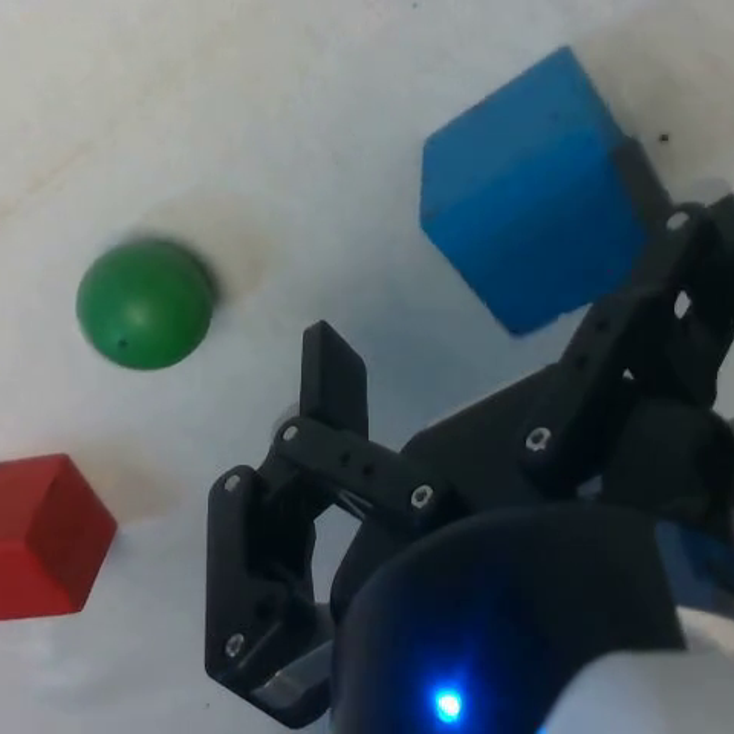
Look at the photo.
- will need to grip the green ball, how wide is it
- 44 mm.
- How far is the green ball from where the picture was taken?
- 290 mm.
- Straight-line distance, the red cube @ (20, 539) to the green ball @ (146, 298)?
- 132 mm.
